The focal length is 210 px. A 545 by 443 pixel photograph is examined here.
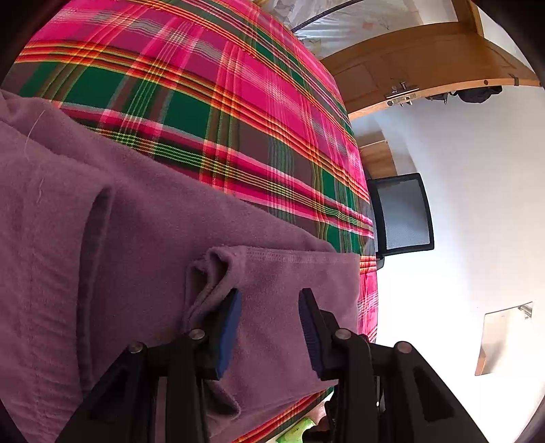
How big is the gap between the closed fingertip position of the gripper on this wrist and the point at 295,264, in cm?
3.2

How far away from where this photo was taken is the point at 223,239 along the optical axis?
0.12 metres

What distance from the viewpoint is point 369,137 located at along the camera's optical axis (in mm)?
1167

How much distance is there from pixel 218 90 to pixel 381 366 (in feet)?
0.73

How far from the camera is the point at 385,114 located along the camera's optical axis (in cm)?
108.9

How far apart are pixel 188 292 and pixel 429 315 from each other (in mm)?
1258

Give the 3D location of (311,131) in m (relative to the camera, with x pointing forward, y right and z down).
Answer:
(0.265, 0.059, -0.153)

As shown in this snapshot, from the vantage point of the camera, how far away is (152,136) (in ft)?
0.34

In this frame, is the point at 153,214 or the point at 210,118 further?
the point at 210,118

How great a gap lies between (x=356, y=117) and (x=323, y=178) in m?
0.83

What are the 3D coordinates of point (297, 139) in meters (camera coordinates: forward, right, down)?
(0.229, 0.032, -0.120)

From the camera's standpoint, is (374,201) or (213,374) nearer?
(213,374)

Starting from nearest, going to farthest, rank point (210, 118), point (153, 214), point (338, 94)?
point (153, 214), point (210, 118), point (338, 94)

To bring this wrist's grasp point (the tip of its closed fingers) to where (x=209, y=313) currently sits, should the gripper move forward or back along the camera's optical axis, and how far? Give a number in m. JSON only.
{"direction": "back", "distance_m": 0.030}

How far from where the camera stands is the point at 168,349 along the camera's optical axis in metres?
0.07

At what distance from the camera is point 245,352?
0.12 meters

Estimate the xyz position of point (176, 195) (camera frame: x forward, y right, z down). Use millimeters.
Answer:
(99, -49, -23)

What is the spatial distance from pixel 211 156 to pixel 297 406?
0.803ft

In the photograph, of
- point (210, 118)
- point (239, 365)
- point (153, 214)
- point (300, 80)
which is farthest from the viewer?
point (300, 80)

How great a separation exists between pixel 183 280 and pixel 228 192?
73mm

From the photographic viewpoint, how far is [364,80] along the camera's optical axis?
832 millimetres

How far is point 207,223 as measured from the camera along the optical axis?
11.1 centimetres

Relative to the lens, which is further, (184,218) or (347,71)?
(347,71)

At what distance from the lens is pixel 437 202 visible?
2.901ft

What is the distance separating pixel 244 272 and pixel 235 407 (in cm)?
8.8

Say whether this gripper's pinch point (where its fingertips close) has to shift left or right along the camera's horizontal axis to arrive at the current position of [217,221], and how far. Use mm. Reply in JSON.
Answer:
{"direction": "left", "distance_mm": 30}

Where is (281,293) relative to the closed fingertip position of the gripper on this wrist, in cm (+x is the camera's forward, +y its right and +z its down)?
(1.2, 0.8, 0.3)
